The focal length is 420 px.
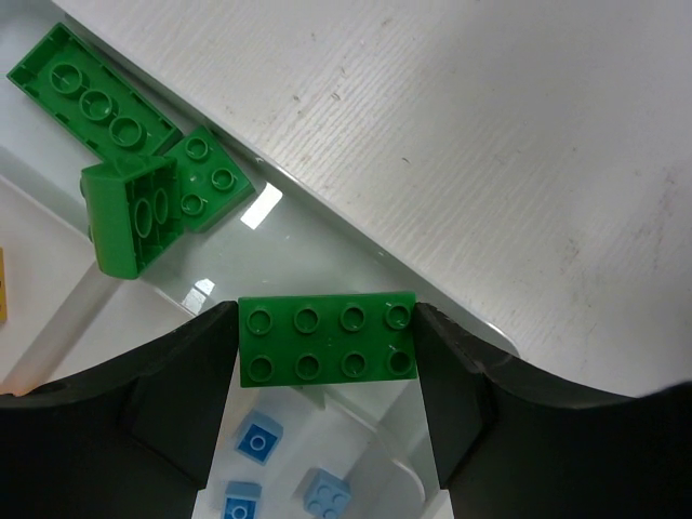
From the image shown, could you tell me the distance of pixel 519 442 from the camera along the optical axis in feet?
0.21

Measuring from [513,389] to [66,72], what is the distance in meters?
0.20

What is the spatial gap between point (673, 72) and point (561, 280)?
0.404 ft

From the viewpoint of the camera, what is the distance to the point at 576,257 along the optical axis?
0.21m

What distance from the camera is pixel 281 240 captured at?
195 millimetres

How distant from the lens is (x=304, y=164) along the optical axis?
19.8 centimetres

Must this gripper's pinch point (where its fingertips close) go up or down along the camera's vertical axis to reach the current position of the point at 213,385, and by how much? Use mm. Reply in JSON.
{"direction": "down", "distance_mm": 18}

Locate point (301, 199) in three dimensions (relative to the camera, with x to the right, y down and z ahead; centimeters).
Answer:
(-2.1, -3.0, 19.0)

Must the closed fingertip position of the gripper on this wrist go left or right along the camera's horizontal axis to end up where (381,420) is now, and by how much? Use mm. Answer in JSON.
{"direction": "right", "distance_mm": 22}

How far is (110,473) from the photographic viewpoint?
6.8 cm

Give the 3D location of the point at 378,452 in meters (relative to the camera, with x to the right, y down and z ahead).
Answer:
(0.015, 0.089, 0.200)

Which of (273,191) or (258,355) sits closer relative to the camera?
(258,355)

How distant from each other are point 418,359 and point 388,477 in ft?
0.29

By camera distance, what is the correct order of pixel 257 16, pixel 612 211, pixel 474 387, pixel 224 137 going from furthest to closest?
pixel 612 211
pixel 257 16
pixel 224 137
pixel 474 387

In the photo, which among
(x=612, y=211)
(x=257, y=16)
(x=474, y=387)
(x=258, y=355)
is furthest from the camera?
(x=612, y=211)

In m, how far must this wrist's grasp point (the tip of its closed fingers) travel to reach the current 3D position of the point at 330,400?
0.07

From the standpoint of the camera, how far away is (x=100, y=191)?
0.12 meters

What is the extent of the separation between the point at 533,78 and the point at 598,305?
11.9 centimetres

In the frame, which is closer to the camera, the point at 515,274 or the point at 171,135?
the point at 171,135

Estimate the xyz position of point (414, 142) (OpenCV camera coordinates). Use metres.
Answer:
(0.032, -0.059, 0.203)

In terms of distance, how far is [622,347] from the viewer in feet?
0.71

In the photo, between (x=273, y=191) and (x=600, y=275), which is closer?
(x=273, y=191)

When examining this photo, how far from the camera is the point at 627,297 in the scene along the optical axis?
0.22m

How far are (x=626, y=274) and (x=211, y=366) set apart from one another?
0.684ft

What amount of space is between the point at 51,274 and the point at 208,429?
0.396ft

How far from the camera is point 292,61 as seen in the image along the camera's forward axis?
0.20 metres

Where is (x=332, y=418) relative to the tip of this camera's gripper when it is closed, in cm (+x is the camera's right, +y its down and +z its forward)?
(-0.2, 5.5, 4.8)
